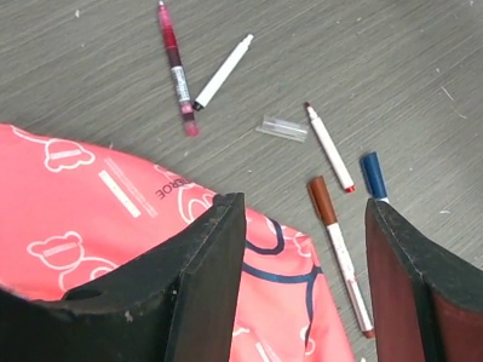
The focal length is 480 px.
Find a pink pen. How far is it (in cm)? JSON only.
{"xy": [171, 45], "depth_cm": 39.7}
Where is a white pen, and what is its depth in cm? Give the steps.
Location: (239, 52)
Opposite edges: (195, 109), (251, 35)
Size in pixels = sqrt((251 - 195)**2 + (109 - 35)**2) = 93 px
Actual size ~ 8.3 cm
Distance = focal length * actual size / size in pixels = 480 * 8.3 / 93 = 42.8 cm
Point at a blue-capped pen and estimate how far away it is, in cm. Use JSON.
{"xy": [371, 164], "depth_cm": 41.9}
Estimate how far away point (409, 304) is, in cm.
8.1
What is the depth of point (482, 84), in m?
0.47
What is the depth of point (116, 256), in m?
0.32
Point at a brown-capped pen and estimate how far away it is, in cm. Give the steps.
Location: (318, 194)
Opposite edges: (314, 178), (370, 336)
Size in pixels = sqrt((370 - 314)**2 + (336 - 178)**2) = 168 px
Actual size ~ 14.0 cm
Distance = focal length * actual size / size in pixels = 480 * 14.0 / 168 = 40.0 cm
